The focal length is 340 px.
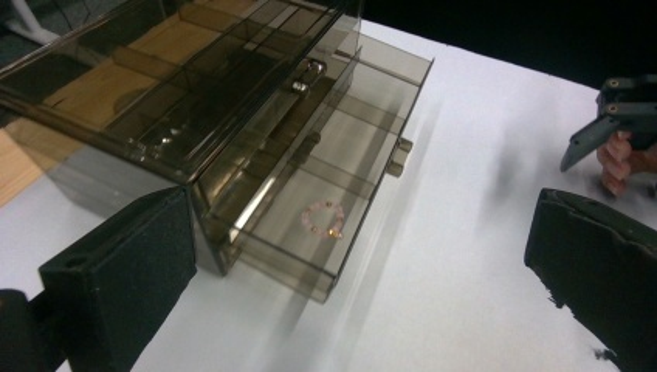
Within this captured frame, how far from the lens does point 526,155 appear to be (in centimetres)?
32.0

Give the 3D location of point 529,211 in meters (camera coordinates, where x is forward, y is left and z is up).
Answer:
(0.282, -0.169, -0.021)

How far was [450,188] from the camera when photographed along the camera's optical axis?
289 millimetres

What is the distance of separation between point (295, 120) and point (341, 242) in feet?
0.314

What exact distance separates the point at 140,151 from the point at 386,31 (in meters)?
0.366

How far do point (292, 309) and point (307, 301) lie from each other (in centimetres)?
1.1

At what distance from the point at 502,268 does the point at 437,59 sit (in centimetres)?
26.0

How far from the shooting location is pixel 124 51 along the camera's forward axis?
220 millimetres

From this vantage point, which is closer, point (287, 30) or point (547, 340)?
point (547, 340)

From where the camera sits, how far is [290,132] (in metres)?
0.239

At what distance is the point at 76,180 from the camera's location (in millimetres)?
200

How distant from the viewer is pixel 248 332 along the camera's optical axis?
0.680 ft

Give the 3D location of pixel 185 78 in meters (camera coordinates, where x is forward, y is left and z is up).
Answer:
(0.212, 0.091, 0.068)

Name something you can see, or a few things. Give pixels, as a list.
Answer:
- pink bead bracelet [324,217]

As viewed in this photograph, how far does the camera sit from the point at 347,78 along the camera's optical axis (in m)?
0.319

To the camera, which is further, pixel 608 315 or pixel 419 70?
pixel 419 70

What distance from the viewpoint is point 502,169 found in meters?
0.306

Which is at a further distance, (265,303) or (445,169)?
(445,169)
